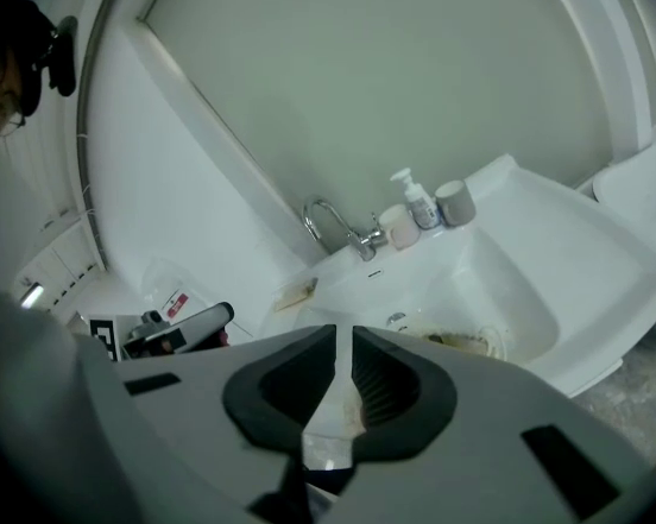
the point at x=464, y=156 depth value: 0.444 metres
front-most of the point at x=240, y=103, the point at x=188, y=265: The point at x=240, y=103
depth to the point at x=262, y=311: 1.019 metres
